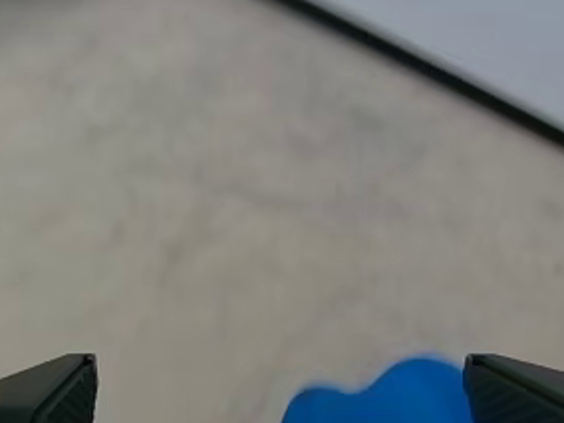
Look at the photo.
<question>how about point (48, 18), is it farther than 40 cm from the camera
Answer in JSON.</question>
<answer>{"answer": false}</answer>
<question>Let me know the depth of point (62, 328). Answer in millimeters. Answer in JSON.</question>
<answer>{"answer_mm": 161}</answer>
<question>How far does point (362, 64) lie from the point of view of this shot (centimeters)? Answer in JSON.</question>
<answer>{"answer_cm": 23.3}</answer>
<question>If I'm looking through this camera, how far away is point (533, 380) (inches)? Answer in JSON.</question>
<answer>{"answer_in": 3.5}</answer>
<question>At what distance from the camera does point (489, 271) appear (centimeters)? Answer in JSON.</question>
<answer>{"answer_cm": 18.8}</answer>
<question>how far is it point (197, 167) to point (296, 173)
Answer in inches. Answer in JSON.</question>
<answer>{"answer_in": 1.0}</answer>
